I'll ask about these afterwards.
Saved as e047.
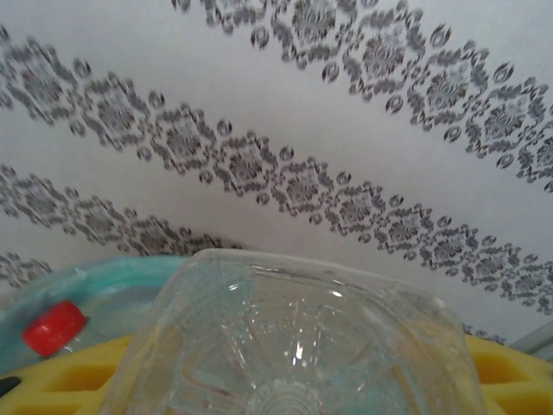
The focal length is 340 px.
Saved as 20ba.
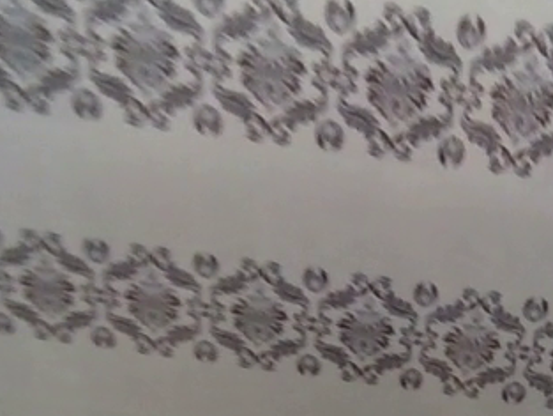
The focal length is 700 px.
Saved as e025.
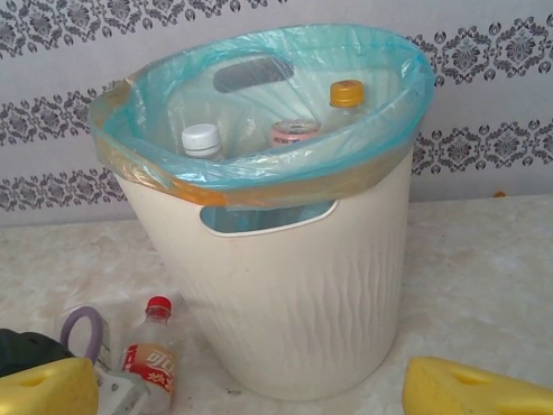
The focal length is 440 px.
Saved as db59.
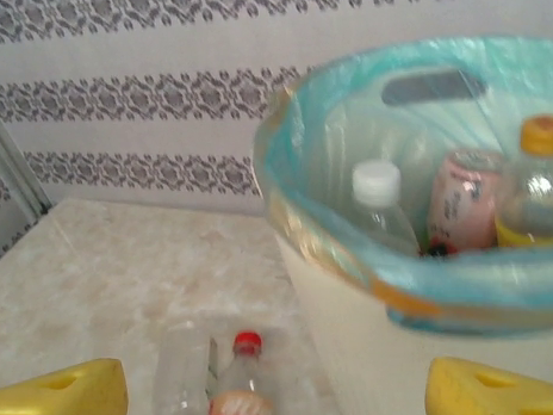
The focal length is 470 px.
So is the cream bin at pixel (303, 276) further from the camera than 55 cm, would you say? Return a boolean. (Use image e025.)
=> False
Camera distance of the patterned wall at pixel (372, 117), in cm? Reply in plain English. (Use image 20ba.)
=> It's 33.4 cm away.
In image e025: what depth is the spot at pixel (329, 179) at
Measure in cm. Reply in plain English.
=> About 26.3 cm.
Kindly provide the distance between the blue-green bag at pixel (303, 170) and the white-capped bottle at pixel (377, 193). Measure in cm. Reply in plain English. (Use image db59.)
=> Around 7.5 cm, point to point.
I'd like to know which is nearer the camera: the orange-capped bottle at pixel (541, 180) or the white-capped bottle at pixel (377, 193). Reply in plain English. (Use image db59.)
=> The white-capped bottle is closer.
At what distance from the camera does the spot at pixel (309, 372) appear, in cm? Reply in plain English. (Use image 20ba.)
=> Approximately 39.5 cm.
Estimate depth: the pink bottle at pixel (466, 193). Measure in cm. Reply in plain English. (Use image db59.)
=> About 39.2 cm.
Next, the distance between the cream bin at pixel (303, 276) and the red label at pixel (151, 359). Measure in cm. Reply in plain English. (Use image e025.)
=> Just about 23.8 cm.
